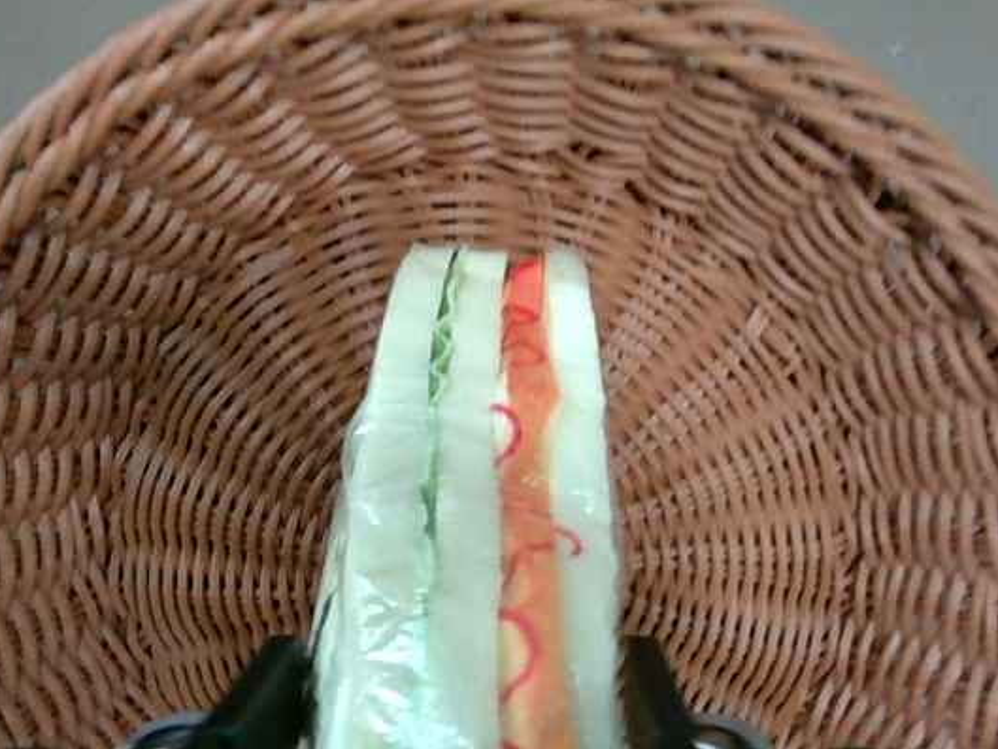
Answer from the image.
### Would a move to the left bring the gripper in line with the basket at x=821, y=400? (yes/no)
No.

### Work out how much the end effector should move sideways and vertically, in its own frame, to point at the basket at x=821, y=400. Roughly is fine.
10 cm to the right and 5 cm up.

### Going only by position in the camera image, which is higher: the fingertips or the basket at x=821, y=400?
The basket at x=821, y=400.

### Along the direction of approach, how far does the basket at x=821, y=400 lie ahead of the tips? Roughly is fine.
5 cm.

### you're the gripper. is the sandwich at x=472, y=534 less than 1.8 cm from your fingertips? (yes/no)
No.

